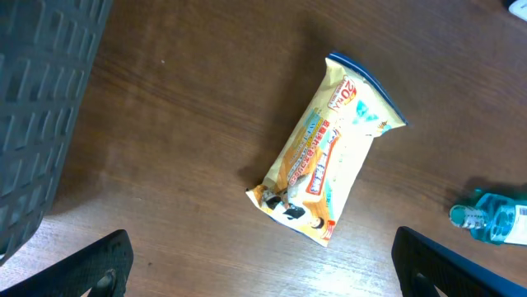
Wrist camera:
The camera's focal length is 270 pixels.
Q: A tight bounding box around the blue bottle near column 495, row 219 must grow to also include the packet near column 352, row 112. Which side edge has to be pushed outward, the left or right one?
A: left
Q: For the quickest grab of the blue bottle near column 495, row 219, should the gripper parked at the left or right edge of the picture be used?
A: right
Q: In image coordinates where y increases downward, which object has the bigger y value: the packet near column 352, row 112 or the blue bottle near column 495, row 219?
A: the blue bottle
